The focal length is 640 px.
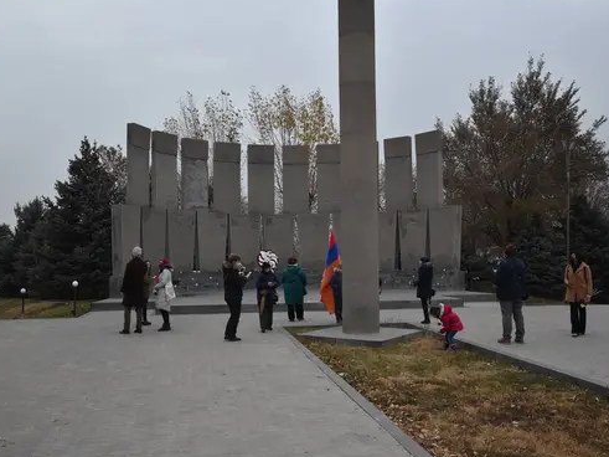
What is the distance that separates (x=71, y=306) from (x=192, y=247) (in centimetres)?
525

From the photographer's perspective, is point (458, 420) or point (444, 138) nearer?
point (458, 420)

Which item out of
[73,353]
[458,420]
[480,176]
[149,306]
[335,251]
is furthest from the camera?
[480,176]

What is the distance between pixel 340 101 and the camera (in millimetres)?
13272

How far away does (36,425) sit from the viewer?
21.9ft

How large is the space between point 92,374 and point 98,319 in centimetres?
883

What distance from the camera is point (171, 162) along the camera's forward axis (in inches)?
1047

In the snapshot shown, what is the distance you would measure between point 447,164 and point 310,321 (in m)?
24.9

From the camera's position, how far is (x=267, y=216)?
2794 centimetres

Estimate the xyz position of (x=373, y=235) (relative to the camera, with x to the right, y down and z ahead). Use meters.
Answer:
(1.42, 0.14, 13.13)

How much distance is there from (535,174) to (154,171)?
22589mm

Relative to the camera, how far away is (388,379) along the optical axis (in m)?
9.25

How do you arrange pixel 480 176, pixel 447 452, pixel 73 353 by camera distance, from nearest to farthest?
pixel 447 452
pixel 73 353
pixel 480 176

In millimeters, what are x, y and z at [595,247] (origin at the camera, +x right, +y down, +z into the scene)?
(14547, 961, 32182)

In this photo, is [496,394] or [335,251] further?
[335,251]

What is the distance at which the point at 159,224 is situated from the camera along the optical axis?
25582mm

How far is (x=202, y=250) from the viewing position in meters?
26.5

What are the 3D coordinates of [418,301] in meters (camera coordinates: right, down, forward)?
(3.76, 2.39, 21.16)

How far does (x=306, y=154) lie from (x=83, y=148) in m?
13.4

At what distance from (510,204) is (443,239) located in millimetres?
11433

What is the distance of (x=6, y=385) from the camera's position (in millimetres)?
8753

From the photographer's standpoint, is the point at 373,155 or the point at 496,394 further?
the point at 373,155

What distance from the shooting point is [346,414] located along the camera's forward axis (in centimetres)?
702
